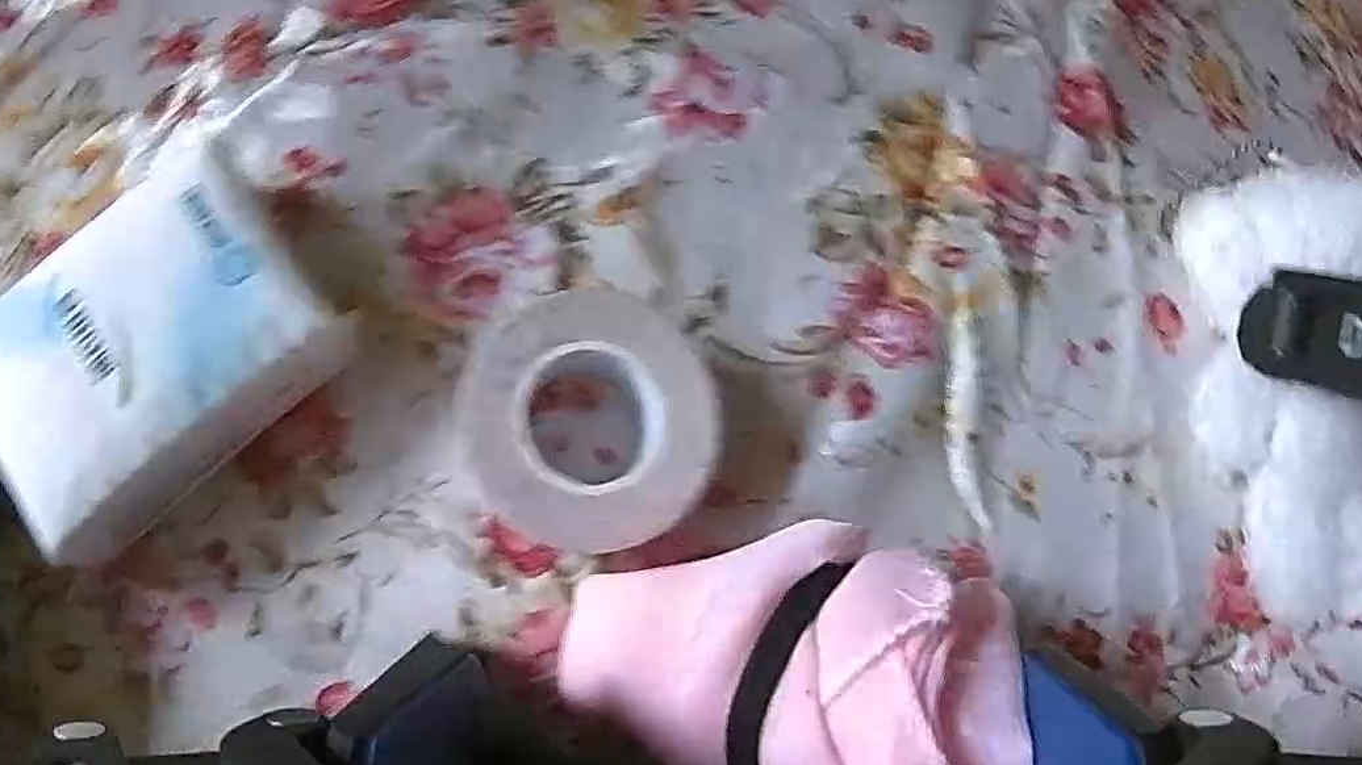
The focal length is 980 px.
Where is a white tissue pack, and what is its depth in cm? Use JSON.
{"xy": [143, 354], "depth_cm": 15.1}
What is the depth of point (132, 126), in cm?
18.3
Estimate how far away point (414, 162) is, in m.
0.195
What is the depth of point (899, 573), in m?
0.157
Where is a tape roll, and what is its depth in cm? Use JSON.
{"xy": [583, 401], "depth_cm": 18.6}
